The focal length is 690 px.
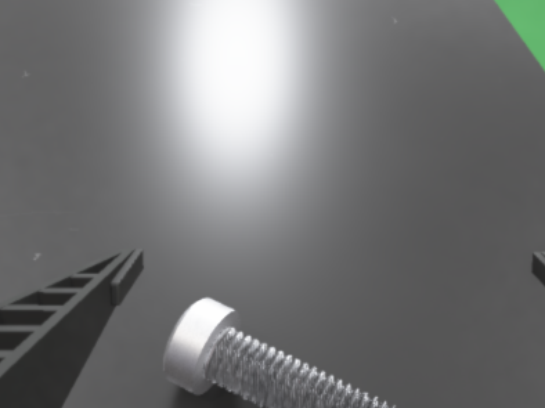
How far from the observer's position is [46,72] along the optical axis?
40.6 centimetres

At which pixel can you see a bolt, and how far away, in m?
(309,399), 0.225 m

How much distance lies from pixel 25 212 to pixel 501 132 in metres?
0.25

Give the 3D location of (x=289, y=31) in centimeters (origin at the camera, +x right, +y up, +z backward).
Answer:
(1.2, 11.6, -45.8)

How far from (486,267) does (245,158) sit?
0.426ft

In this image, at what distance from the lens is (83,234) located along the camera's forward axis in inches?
12.14

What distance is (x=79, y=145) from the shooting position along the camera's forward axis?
355 mm

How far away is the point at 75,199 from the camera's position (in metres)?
0.33

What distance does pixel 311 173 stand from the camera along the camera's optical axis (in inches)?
13.64

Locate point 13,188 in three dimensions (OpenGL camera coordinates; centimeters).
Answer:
(-12.1, 0.7, -32.9)

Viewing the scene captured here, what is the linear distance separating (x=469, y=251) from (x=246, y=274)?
10.1cm

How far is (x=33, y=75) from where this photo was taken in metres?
0.40

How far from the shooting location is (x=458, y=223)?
0.32 m

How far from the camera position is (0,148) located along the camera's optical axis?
0.35m

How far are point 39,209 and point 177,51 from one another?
15.5 cm
